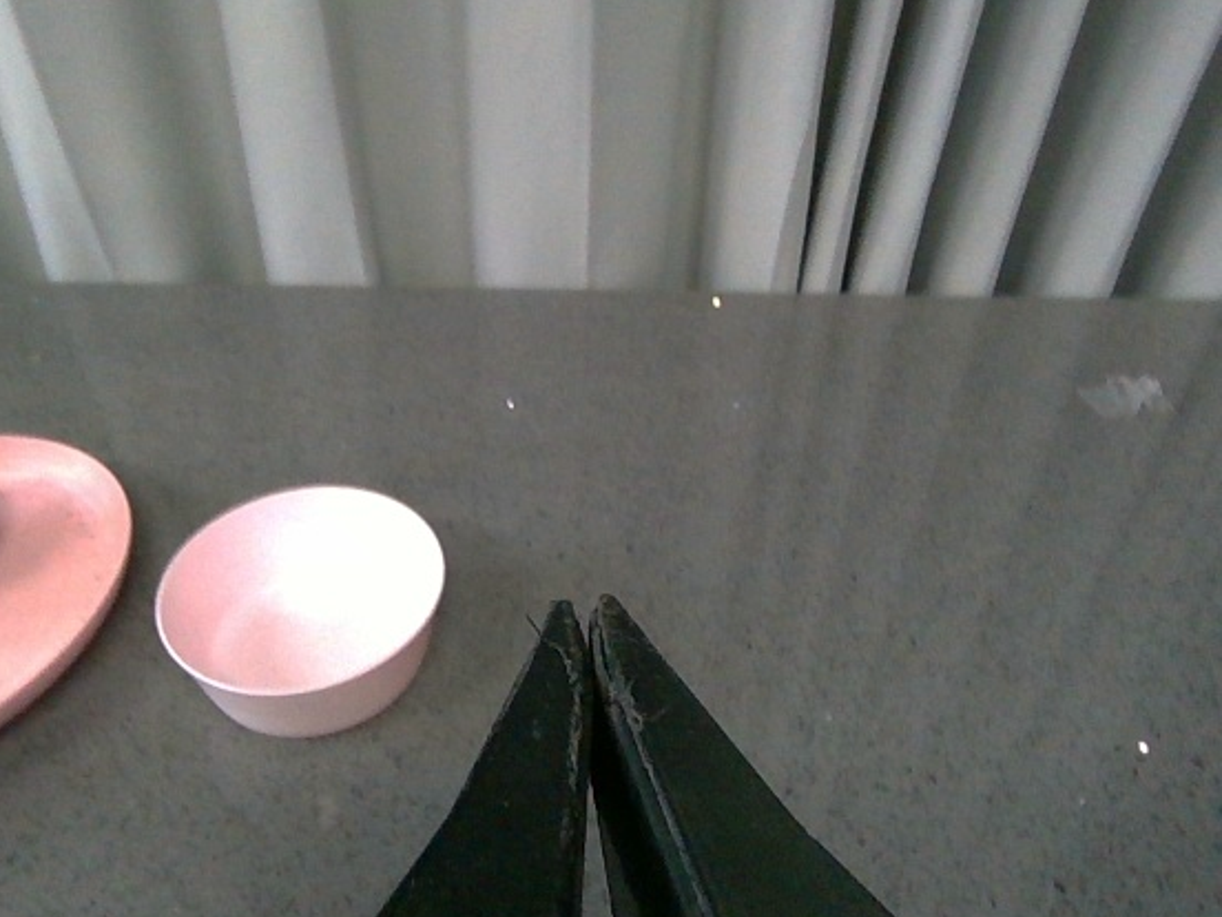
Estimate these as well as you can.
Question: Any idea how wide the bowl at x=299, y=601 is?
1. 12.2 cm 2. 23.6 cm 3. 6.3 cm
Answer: 1

